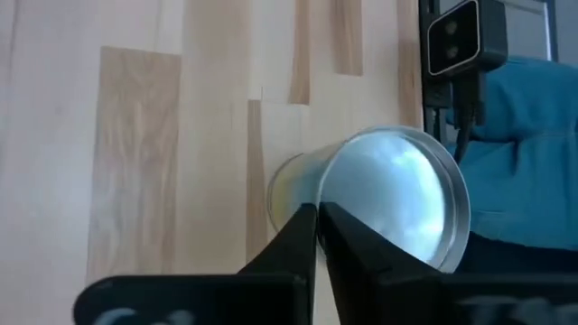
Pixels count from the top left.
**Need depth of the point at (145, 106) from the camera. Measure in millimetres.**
approx. 176 millimetres

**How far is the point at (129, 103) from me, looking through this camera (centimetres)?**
approx. 17.3 centimetres

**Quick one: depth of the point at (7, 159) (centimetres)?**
approx. 15.6 centimetres

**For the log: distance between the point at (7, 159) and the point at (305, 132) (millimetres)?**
approx. 170 millimetres

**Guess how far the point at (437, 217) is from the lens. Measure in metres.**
approx. 0.132 metres

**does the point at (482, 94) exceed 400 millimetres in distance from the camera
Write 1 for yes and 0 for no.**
0

